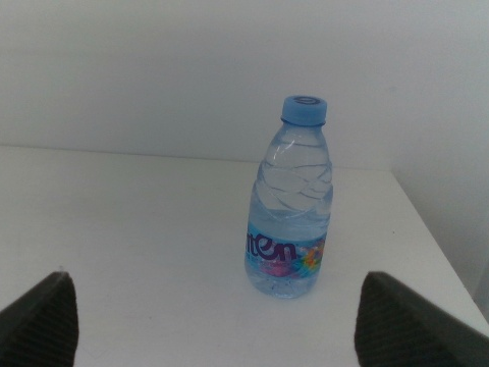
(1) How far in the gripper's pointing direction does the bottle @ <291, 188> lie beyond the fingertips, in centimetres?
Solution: 22 centimetres or so.
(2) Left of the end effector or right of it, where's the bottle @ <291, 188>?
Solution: Right, judging by the image.
